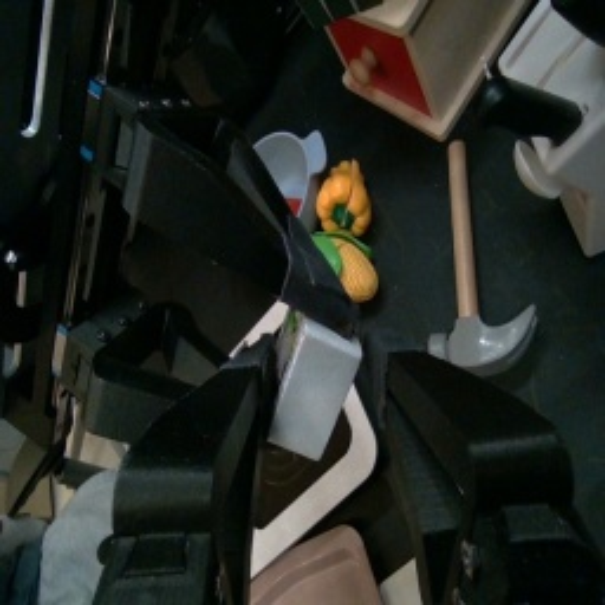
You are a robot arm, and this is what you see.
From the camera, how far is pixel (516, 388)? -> Estimated at 27.2 cm.
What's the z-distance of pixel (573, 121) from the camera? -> Roughly 18.5 cm from the viewpoint.
